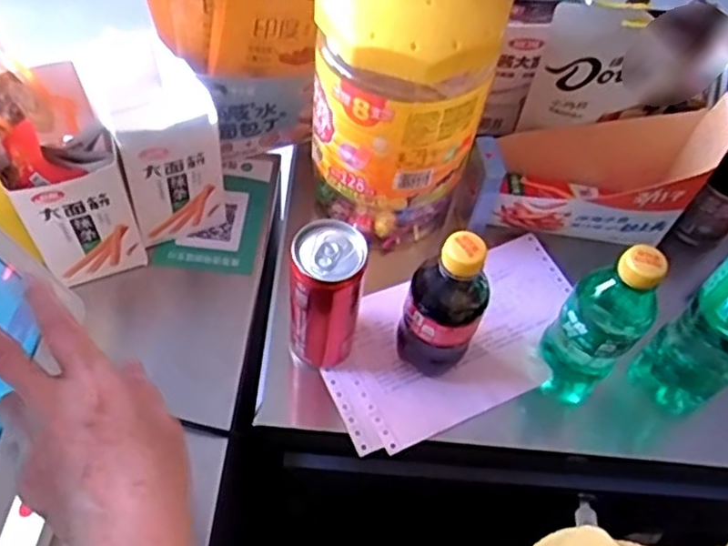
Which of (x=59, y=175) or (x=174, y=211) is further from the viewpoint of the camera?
(x=174, y=211)

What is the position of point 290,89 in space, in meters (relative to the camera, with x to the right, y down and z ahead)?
(-0.069, -0.172, 0.630)

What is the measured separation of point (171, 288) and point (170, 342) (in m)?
0.05

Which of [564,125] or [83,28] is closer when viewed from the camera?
[564,125]

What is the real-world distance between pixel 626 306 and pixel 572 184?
0.683 ft

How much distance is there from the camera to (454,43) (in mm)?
467

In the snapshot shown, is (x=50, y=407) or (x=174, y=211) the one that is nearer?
(x=50, y=407)

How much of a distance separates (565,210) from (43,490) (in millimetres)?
497

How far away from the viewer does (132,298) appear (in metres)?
0.65

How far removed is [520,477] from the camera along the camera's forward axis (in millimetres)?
596

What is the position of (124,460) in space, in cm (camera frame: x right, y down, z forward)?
(-11.1, 8.7, 30.7)

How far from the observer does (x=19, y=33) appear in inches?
87.58

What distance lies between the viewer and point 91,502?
29.9 cm

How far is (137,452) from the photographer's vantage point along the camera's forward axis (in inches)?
12.30

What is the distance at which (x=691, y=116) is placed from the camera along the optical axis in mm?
629

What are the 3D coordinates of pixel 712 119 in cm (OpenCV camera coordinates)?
(30.2, -13.3, 60.5)

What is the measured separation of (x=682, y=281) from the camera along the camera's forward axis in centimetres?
72.6

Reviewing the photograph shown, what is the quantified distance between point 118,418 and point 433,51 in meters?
0.31

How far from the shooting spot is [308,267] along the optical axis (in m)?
0.47

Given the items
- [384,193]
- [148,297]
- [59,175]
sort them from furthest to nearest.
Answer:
[148,297], [384,193], [59,175]

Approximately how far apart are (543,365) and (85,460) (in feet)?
1.36

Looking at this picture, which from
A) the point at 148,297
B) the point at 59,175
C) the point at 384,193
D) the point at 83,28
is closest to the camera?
the point at 59,175

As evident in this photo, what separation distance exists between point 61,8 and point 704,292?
2.30m
